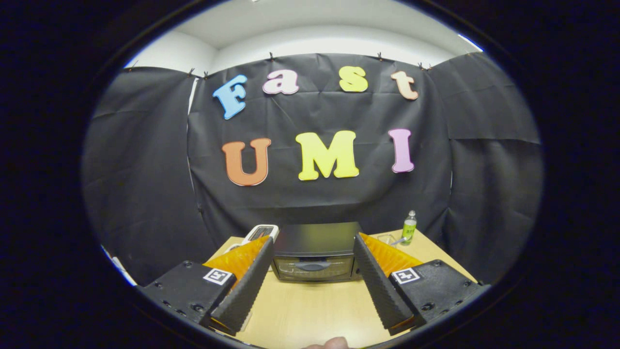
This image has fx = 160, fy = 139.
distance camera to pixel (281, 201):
891 mm
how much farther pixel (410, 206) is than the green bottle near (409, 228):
303 mm
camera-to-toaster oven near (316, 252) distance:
423 mm
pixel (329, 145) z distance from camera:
895 mm
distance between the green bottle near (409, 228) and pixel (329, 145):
671 mm
